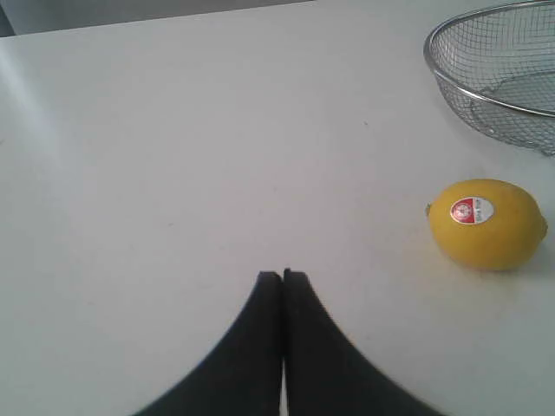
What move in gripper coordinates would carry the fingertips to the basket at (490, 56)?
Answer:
right 21.9 cm; up 4.3 cm; forward 36.2 cm
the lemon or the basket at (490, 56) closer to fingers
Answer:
lemon
